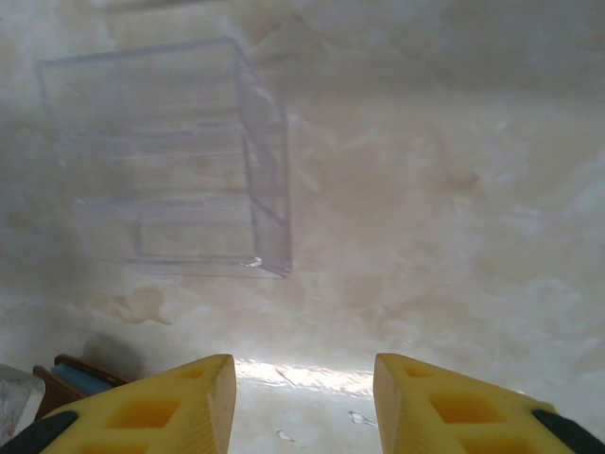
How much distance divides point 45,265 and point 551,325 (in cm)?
32.9

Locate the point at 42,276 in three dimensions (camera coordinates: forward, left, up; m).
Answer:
(0.271, 0.192, -0.034)

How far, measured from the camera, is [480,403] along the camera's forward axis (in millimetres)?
69

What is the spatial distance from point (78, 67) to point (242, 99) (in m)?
0.117

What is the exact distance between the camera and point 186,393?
0.070 metres

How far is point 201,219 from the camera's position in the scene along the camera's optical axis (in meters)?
0.234

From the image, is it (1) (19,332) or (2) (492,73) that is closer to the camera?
(2) (492,73)

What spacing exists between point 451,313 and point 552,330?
52 millimetres

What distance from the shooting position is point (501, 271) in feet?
0.650

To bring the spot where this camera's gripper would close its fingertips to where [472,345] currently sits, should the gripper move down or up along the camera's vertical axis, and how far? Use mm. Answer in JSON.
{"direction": "down", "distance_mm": 29}

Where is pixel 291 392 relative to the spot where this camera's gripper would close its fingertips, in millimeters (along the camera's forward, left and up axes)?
(143, 8, -67)

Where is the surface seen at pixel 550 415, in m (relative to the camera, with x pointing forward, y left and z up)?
(0.062, -0.042, -0.031)

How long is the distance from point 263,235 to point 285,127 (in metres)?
0.065

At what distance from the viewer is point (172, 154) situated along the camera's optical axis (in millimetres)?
233

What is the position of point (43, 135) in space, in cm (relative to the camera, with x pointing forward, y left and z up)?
(25.4, 17.9, 6.6)

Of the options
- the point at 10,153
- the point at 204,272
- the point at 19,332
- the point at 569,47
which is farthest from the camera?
the point at 19,332

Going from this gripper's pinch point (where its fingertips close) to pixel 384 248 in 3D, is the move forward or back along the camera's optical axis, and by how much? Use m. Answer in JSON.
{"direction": "forward", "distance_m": 0.117}

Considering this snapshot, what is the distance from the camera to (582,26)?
0.175 meters

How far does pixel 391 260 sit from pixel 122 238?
177mm

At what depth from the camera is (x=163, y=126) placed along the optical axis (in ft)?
0.761

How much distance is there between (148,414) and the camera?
72 mm

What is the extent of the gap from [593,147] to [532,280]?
0.236 feet

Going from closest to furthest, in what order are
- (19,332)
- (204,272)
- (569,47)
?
(569,47) → (204,272) → (19,332)

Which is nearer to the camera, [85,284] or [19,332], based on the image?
[85,284]

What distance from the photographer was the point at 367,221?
21.1 centimetres

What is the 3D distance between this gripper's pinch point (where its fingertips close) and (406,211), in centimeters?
13.4

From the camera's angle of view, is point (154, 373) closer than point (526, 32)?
No
